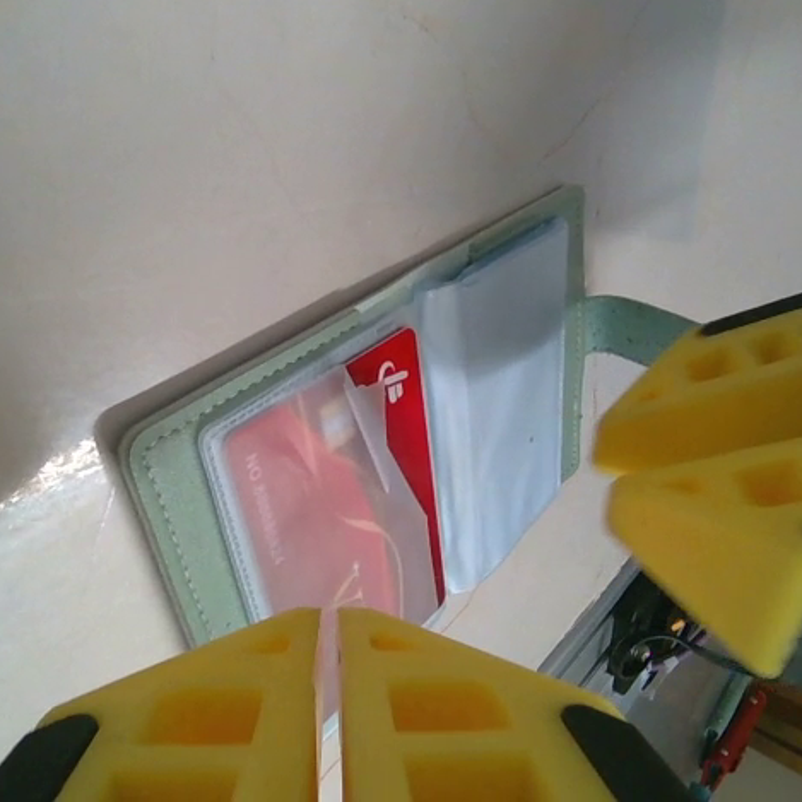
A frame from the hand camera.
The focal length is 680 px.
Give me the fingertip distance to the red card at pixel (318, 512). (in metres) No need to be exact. 0.06m
